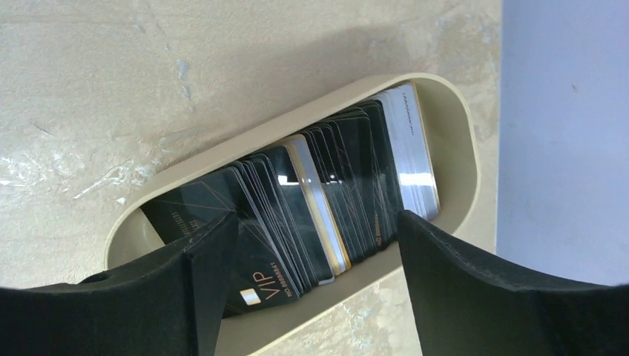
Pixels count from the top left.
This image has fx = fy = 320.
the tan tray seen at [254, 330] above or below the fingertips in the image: below
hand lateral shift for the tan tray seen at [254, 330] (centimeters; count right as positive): -3.3
